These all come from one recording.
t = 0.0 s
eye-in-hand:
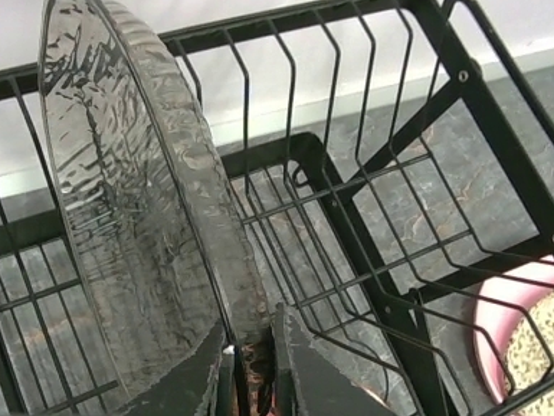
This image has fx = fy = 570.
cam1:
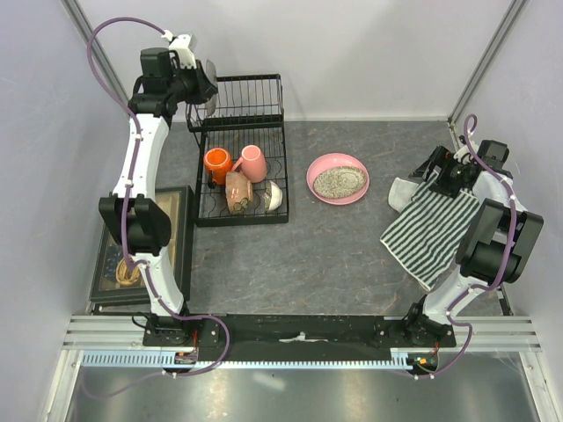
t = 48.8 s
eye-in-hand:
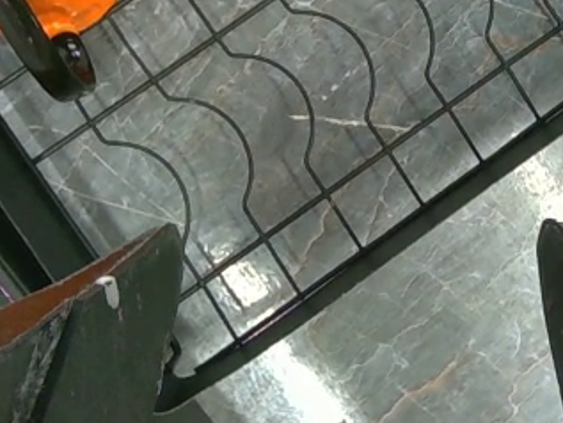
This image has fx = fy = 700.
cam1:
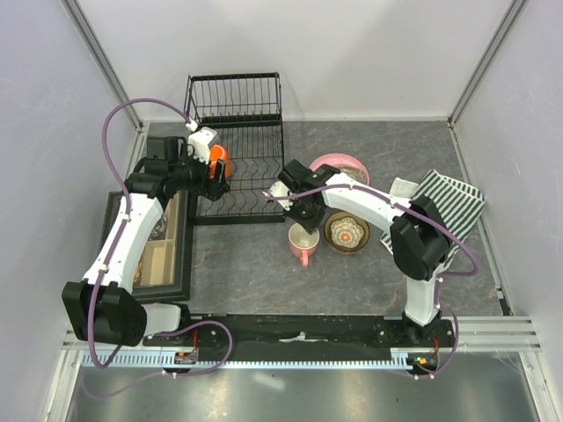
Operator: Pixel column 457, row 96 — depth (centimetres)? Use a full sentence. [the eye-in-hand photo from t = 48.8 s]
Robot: From the lens, pixel column 457, row 96 is about 34 cm away.
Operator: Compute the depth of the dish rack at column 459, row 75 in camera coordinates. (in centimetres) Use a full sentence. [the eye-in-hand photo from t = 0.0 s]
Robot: As far as I can tell, the dish rack at column 459, row 75 is 30 cm from the camera.
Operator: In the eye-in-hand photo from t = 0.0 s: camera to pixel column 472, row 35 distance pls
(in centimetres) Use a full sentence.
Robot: Pixel column 472, row 35 has a depth from the camera of 58 cm.
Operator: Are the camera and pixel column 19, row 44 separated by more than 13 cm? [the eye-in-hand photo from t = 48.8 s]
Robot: yes
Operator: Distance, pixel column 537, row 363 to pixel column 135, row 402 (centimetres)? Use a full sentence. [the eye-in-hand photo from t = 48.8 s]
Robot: The distance separating pixel column 537, row 363 and pixel column 135, row 402 is roughly 28 cm.
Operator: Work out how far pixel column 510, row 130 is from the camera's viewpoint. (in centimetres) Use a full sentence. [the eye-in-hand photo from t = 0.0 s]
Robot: Pixel column 510, row 130 appears at a camera distance of 28 cm.
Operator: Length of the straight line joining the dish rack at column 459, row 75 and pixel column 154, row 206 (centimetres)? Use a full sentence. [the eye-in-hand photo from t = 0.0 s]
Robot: The dish rack at column 459, row 75 and pixel column 154, row 206 sit about 19 cm from each other.
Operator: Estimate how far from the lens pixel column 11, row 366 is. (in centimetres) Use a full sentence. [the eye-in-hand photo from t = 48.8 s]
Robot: The z-distance from the camera to pixel column 11, row 366 is 9 cm.
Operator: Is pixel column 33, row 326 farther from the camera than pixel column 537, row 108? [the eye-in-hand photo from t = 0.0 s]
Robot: yes
